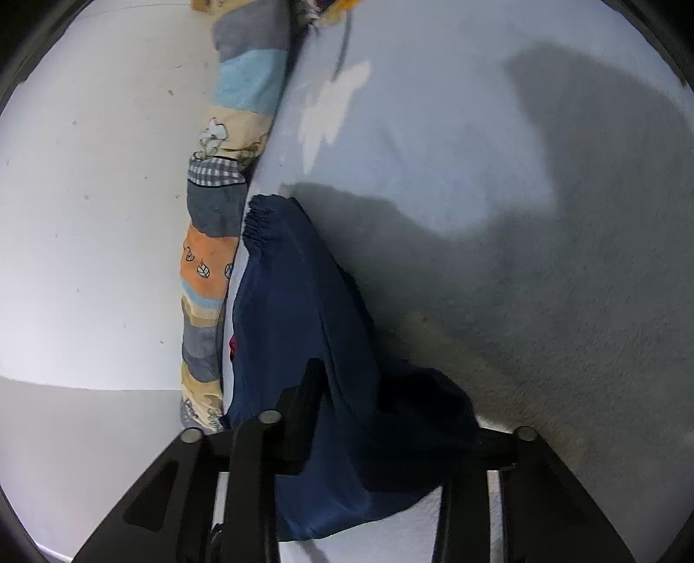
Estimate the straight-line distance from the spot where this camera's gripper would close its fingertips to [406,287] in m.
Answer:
0.05

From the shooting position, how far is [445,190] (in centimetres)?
11.0

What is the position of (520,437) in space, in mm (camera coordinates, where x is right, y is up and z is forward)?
(54, -45, 64)

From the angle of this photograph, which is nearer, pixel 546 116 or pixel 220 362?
pixel 546 116

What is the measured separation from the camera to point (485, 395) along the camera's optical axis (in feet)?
0.29

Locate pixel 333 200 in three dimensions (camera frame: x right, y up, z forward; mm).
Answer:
(-13, 75, 197)

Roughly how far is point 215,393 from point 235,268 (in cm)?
47.2

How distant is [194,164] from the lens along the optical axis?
0.44m

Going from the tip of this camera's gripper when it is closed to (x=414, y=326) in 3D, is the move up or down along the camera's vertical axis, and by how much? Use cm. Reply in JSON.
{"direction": "up", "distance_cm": 2.2}

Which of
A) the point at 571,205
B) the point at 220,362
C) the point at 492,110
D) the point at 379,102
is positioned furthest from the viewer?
the point at 220,362

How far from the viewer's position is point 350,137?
7.06 inches

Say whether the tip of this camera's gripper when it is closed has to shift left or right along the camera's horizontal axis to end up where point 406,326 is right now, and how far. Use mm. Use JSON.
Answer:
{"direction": "right", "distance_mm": 27}

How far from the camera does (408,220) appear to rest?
0.13 meters

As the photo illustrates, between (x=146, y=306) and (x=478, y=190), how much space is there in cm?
134.2

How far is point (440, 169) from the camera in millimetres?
112

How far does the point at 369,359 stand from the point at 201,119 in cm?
112.7

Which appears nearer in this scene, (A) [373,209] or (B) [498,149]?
(B) [498,149]

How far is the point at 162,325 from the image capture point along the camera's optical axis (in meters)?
1.07

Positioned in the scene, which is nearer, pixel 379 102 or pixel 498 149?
pixel 498 149

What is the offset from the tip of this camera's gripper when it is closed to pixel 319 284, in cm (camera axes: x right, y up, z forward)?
(-1.7, 4.3, 0.4)

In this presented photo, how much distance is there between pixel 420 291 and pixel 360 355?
1.78 inches

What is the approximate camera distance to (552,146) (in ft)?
0.21

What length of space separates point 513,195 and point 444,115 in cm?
6.0

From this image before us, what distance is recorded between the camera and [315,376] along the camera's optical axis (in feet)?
0.36

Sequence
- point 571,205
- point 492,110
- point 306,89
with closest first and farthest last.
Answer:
point 571,205 → point 492,110 → point 306,89

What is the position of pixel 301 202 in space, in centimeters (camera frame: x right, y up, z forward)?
(-4.9, 9.4, 25.1)

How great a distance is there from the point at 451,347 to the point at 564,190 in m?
0.08
